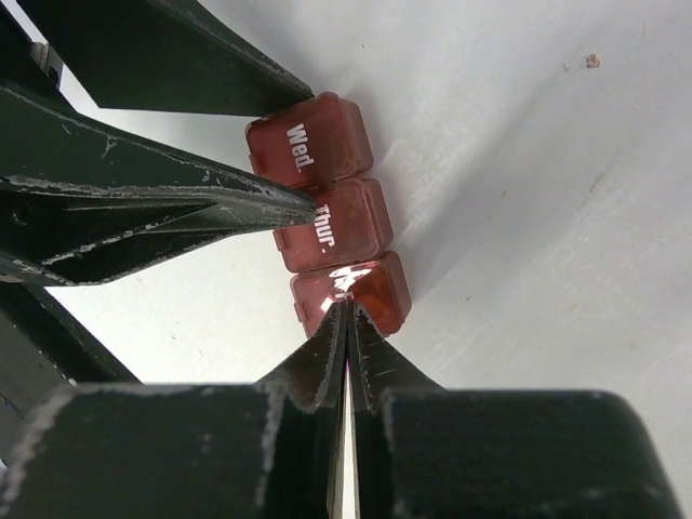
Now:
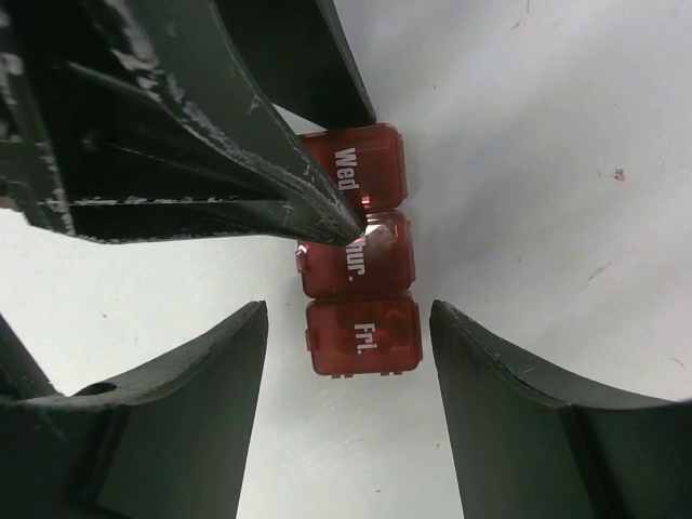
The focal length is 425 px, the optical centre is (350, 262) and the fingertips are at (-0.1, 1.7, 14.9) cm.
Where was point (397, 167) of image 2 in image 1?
[346, 132]
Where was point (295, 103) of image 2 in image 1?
[228, 106]
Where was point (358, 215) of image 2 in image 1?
[303, 192]
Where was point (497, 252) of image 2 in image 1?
[478, 190]
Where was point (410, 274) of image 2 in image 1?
[380, 235]
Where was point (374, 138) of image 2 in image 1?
[318, 110]
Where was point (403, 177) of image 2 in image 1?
[361, 140]
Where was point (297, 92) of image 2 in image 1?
[224, 98]
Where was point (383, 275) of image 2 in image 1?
[351, 242]
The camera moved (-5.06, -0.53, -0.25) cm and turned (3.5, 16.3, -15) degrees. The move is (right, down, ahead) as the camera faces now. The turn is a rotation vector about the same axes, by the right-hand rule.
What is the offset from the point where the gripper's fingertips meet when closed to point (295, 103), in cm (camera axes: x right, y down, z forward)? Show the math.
Same point in image 1: (228, 106)
Lens distortion: small
With the camera's turn undone = (228, 106) rotated by (-3.5, -16.3, 15) degrees = (136, 73)
Disparity in x = 136 - 295 = -159 px
Pixels from centre = 136 - 350 = -214 px
Depth = (focal length * move right - pixels from centre * move ahead) / disparity = (425 * (-5.06) - (-214) * (-0.25)) / (-159) = (-2150.5 - 53.5) / (-159) = -2204 / (-159) = 13.9 cm
Right of the camera = (x - centre x) * depth / focal length = (295 - 350) * 13.9 / 425 = -1.8 cm
Down from the camera = (y - centre y) * depth / focal length = (103 - 262) * 13.9 / 425 = -5.2 cm
From the fingertips = (right, down, depth) - fingertips = (-1.8, -5.2, 13.9) - (-0.1, 1.7, 14.9) = (-1.7, -6.9, -1.0) cm
Would the fingertips close on that exact spot? no
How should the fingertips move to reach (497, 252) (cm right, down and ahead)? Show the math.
Same point in image 1: (478, 190)
Lens distortion: small
With the camera's turn undone = (478, 190) rotated by (-3.5, -16.3, 15) degrees = (364, 237)
Disparity in x = 364 - 497 = -133 px
Pixels from centre = 364 - 350 = 14 px
Depth = (focal length * move right - pixels from centre * move ahead) / disparity = (425 * (-5.06) - 14 * (-0.25)) / (-133) = (-2150.5 - (-3.5)) / (-133) = -2147 / (-133) = 16.1 cm
Right of the camera = (x - centre x) * depth / focal length = (497 - 350) * 16.1 / 425 = 5.6 cm
Down from the camera = (y - centre y) * depth / focal length = (252 - 262) * 16.1 / 425 = -0.4 cm
From the fingertips = (right, down, depth) - fingertips = (5.6, -0.4, 16.1) - (-0.1, 1.7, 14.9) = (5.7, -2.1, 1.2) cm
Would the fingertips close on that exact spot? no
